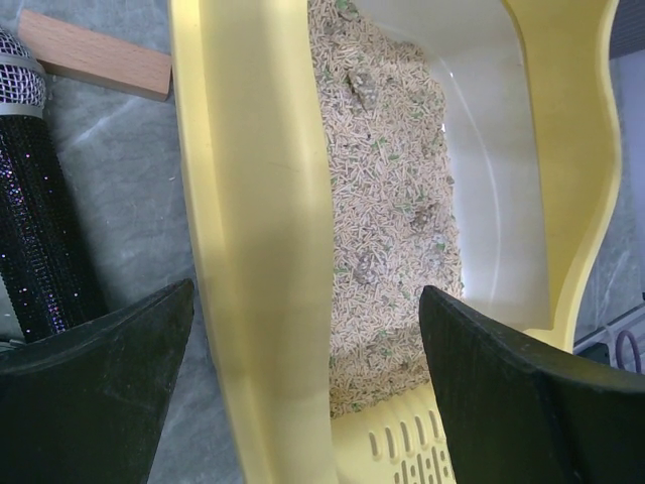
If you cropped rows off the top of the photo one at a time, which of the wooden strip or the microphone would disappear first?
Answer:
the wooden strip
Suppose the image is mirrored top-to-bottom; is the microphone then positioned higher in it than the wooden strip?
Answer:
yes
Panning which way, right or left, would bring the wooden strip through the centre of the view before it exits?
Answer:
left
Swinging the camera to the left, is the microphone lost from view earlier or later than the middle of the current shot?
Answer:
later
